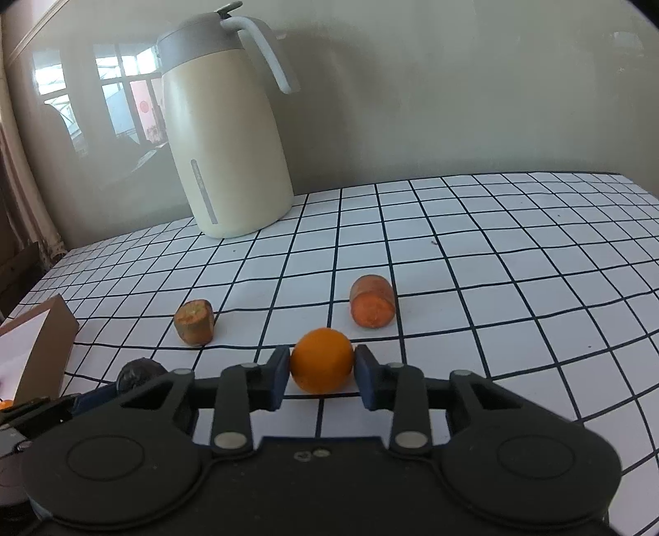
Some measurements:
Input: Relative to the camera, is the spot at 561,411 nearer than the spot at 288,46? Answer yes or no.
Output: yes
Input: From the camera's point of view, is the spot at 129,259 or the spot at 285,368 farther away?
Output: The spot at 129,259, it's more distant.
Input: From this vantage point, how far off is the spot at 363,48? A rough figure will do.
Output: Approximately 32 cm.
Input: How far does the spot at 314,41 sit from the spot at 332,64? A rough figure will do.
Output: It's about 4 cm.
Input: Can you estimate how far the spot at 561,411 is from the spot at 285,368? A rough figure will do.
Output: They're about 14 cm apart.
